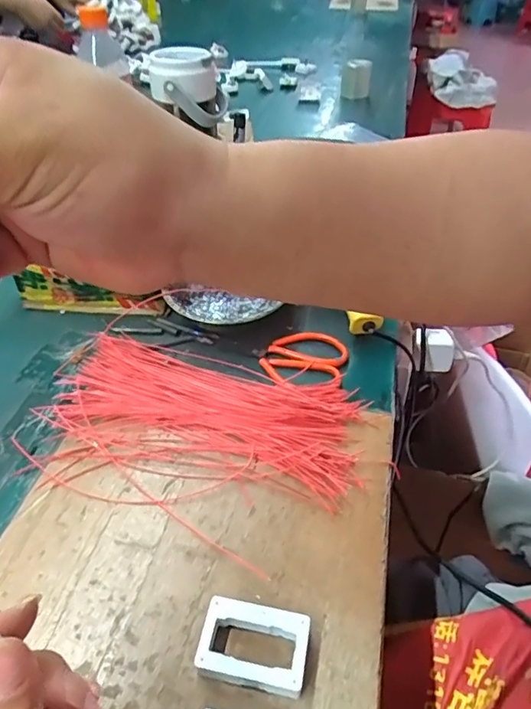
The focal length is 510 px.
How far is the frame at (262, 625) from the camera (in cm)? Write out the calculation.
Edge pixels: (199, 639), (306, 662)
True size ≈ 6.4 cm
Apparent size = √((306 − 199)² + (662 − 639)²) = 109 px
Distance = focal length × true size / apparent size = 510 × 6.4 / 109 = 29.9 cm
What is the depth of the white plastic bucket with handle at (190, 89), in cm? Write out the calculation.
Edge pixels: (201, 47), (201, 128)
True size ≈ 10.4 cm
Apparent size = 128 − 47 = 81 px
Distance = focal length × true size / apparent size = 510 × 10.4 / 81 = 65.5 cm
